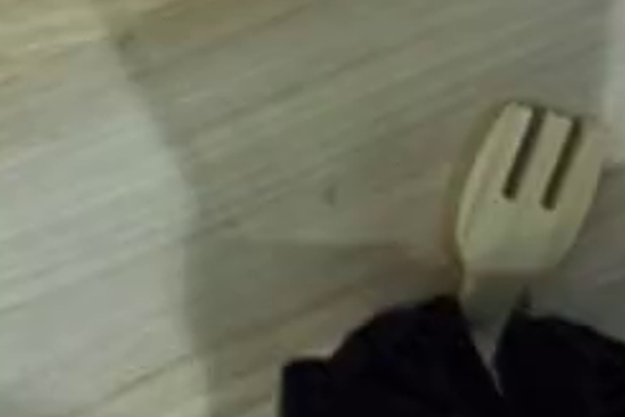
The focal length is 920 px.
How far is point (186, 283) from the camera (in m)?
0.20
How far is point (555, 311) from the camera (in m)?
0.21
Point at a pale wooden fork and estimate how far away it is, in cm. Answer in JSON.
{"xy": [527, 191], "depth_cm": 20.1}
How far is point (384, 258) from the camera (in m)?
0.20
